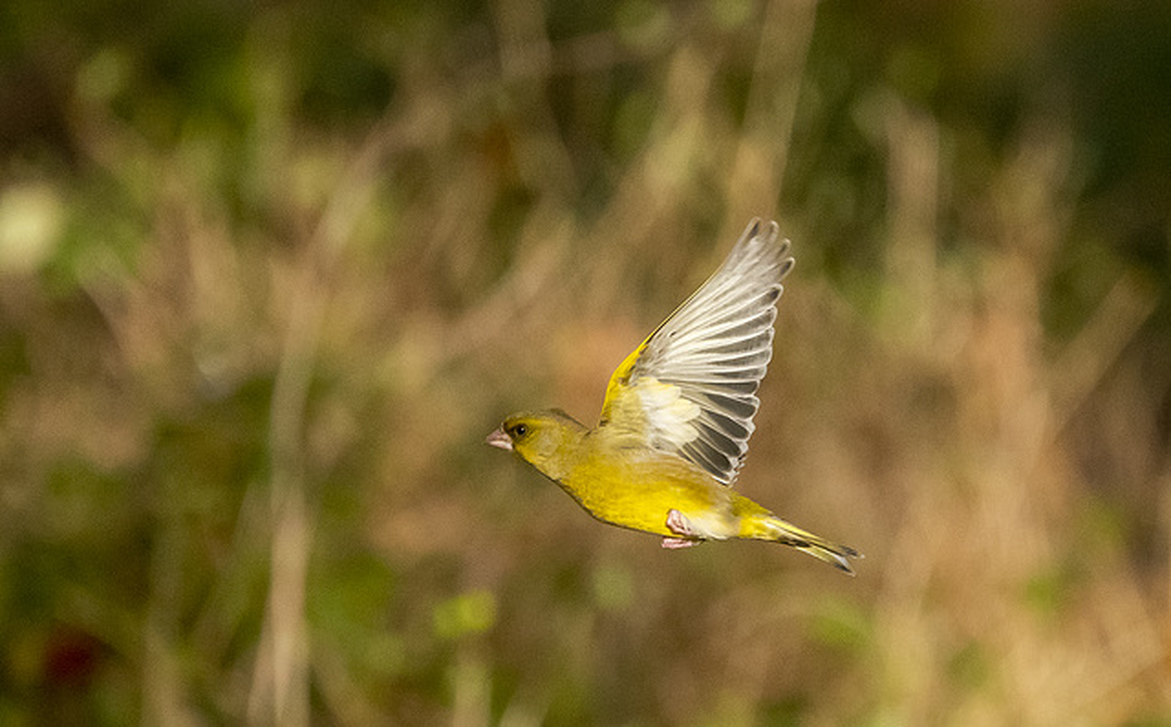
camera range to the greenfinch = 753 mm.
